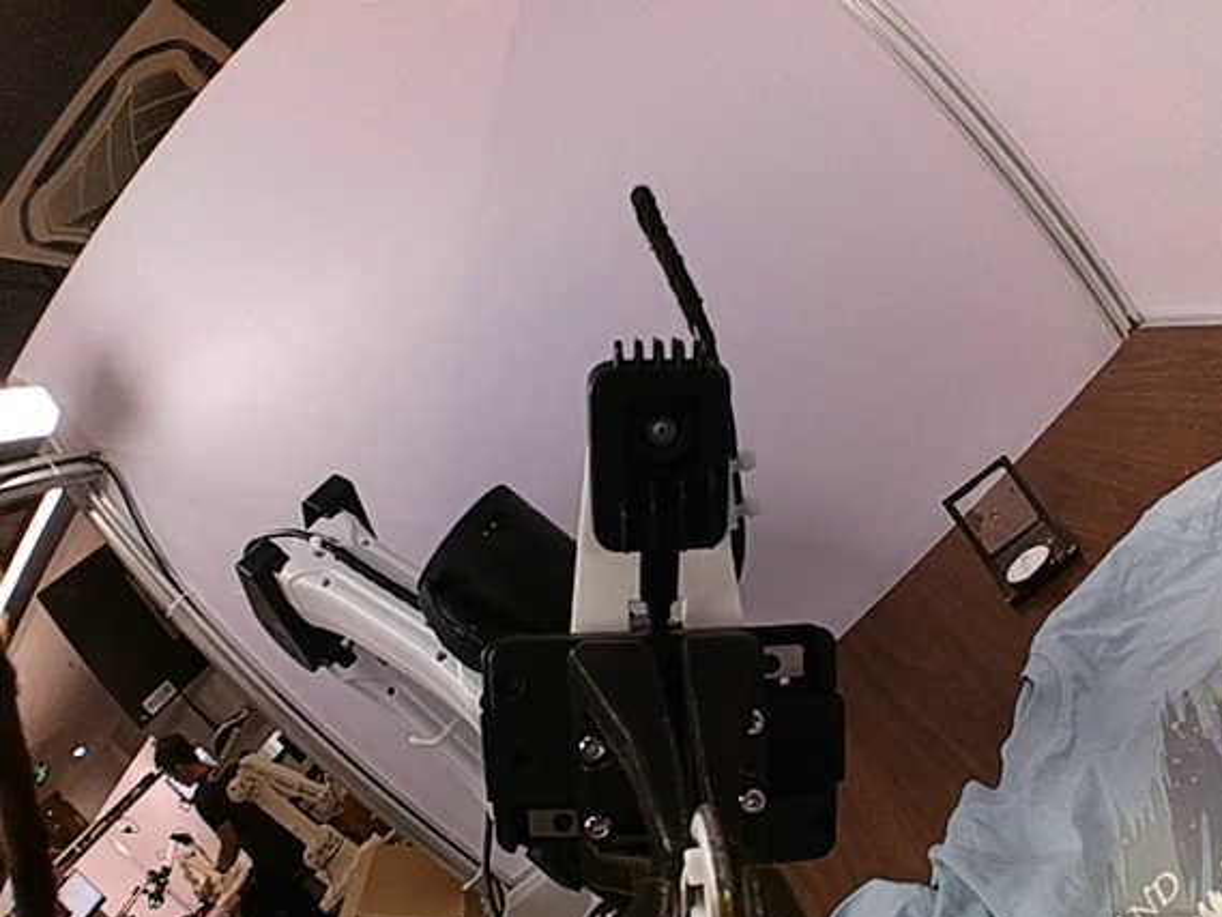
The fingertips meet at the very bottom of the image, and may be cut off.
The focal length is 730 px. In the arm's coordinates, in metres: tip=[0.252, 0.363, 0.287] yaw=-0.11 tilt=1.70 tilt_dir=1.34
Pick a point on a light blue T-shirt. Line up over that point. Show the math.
Light blue T-shirt: at (1162, 868)
Spot straight below the gripper: (709, 900)
Offset right in the picture ≈ 0.056 m
Offset up in the picture ≈ 0.148 m
Picture right, in the arm's axes = (cos(yaw), sin(yaw)) = (cos(-0.11), sin(-0.11)) = (0.994, -0.110)
Picture up, in the arm's axes = (-sin(yaw), cos(yaw)) = (0.110, 0.994)
Move = offset right × picture right + offset up × picture up = 0.056 × (0.994, -0.110) + 0.148 × (0.110, 0.994) = (0.072, 0.141) m
Goal = tip + move = (0.252, 0.363) + (0.072, 0.141) = (0.324, 0.504) m
Length of the move = √(0.072² + 0.141²) = 0.158 m
Already lined up (within 0.02 m)? 0.158 ≥ 0.02, so no
